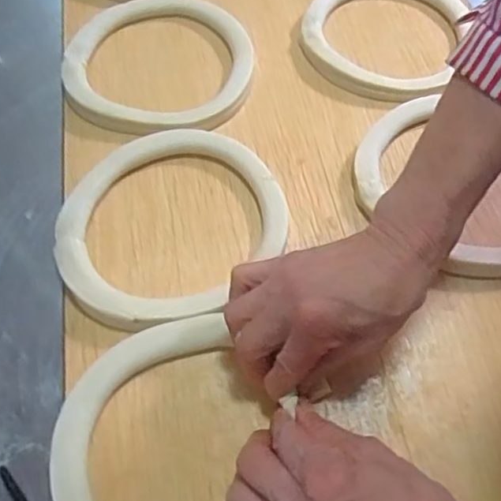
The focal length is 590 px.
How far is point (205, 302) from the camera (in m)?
0.429
